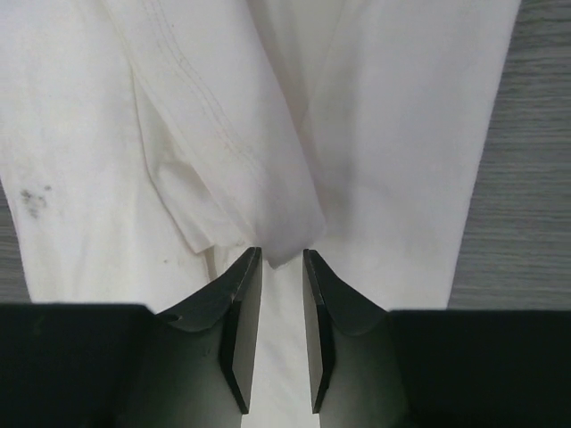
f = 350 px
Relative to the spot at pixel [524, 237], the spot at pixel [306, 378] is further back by 5.0cm.
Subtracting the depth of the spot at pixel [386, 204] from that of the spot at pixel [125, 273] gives 5.1cm.
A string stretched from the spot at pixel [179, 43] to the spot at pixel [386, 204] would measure 10.5cm.
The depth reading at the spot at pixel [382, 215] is 15.4cm.
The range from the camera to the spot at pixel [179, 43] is 13.0cm.
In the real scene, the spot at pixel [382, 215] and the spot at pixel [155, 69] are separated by 11.1cm, point to point.
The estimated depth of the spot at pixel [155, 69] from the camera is 13.6cm.
